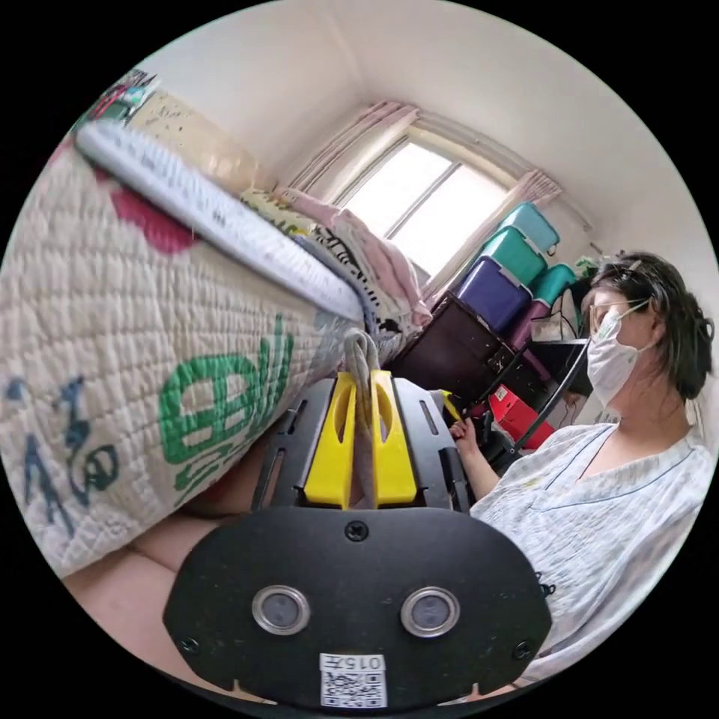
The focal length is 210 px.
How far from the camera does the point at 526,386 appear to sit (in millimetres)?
1587

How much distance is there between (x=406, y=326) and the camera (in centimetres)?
94.7

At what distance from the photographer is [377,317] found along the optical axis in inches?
30.03
